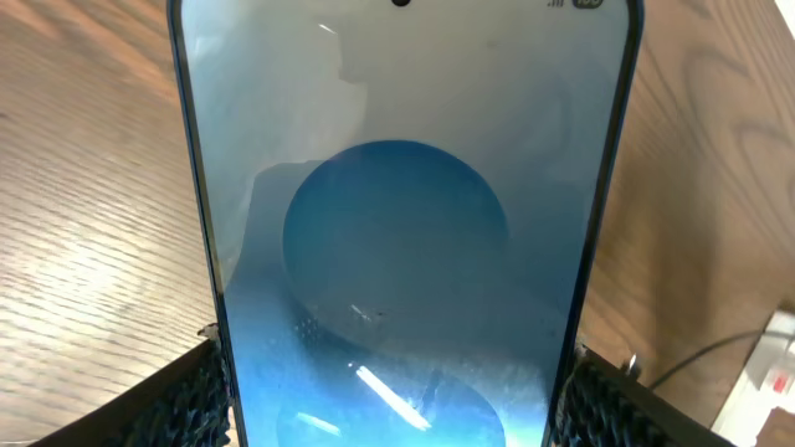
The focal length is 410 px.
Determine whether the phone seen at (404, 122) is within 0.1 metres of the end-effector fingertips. yes
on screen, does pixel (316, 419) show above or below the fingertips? below
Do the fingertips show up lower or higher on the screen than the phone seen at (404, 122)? lower
